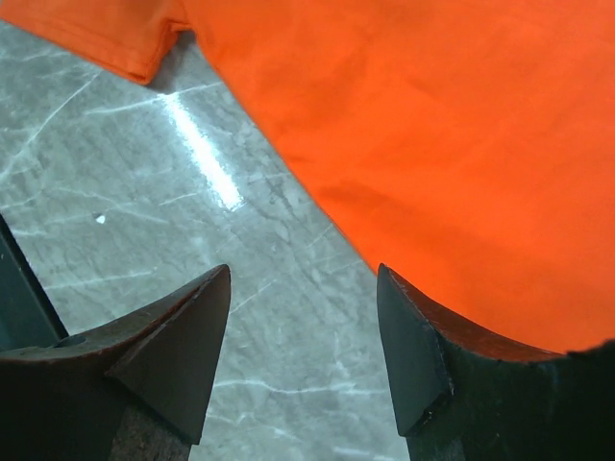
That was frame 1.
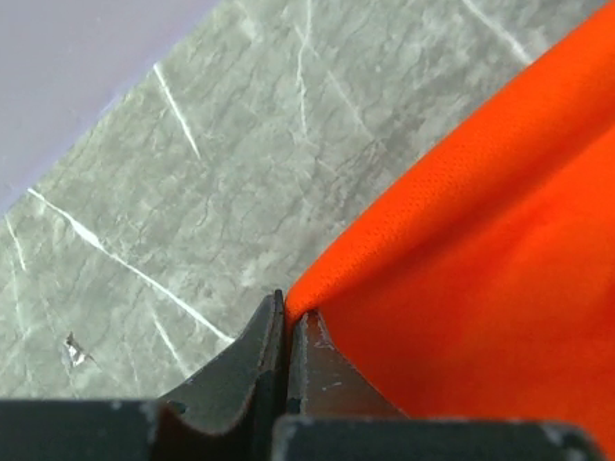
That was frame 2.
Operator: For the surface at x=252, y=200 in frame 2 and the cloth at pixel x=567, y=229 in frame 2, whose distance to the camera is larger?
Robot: surface at x=252, y=200 in frame 2
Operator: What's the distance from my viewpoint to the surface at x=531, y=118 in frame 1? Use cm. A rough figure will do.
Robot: 24
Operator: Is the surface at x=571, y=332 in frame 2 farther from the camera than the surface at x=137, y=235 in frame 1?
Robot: no
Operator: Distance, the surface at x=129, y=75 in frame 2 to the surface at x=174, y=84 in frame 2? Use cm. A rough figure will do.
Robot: 3
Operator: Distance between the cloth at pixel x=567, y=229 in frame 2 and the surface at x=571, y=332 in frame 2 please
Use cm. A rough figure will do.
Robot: 3
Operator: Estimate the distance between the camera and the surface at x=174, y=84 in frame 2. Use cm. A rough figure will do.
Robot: 28
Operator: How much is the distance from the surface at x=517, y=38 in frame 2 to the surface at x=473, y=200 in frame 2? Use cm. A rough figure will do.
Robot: 12
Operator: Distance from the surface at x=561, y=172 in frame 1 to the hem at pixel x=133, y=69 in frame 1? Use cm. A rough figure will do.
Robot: 30
